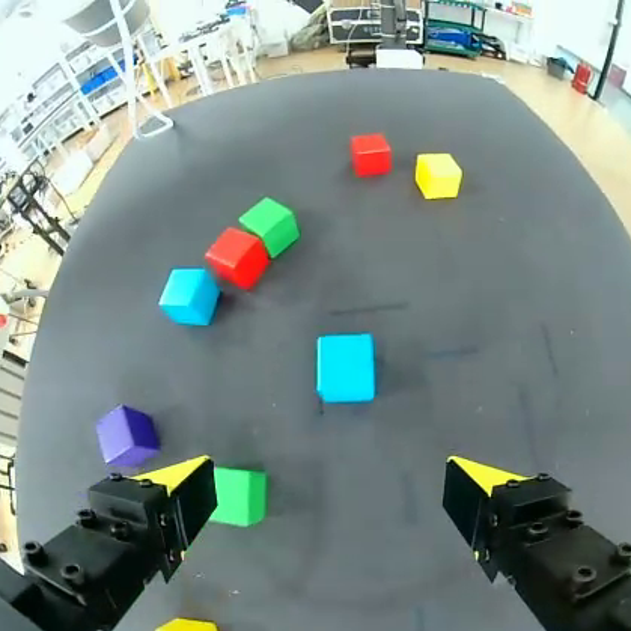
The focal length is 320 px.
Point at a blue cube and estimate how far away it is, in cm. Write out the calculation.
Pixel: (347, 357)
Edges: (345, 335), (345, 401)
Apparent span = 401 - 335 = 66 px
Actual span ≈ 3.6 cm
Distance = focal length · actual span / apparent span = 320 · 3.6 / 66 = 17.5 cm
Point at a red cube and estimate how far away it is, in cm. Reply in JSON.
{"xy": [238, 259], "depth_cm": 20.3}
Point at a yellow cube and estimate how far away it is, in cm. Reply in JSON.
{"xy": [437, 169], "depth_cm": 22.5}
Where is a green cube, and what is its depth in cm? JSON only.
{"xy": [268, 219], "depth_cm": 21.5}
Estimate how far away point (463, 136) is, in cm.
29.0
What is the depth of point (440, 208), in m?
0.245
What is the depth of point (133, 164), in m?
0.335
